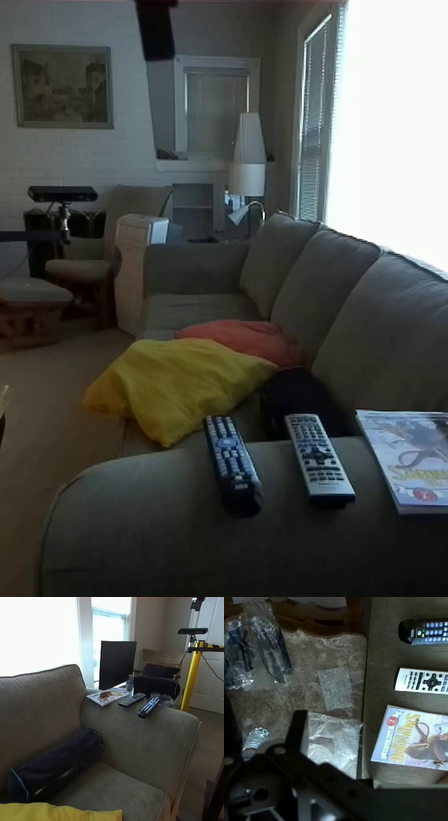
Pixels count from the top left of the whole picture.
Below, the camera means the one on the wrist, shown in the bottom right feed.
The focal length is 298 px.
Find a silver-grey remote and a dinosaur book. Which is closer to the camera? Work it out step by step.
Silver-grey remote: at (440, 682), depth: about 61.5 cm
Dinosaur book: at (423, 738), depth: about 69.1 cm
Comparison: 61.5 < 69.1
Closer to the camera: silver-grey remote
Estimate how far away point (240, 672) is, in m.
0.754
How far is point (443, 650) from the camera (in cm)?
60.7
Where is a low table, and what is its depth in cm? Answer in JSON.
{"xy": [300, 651], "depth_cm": 76.4}
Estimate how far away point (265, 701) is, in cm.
83.3
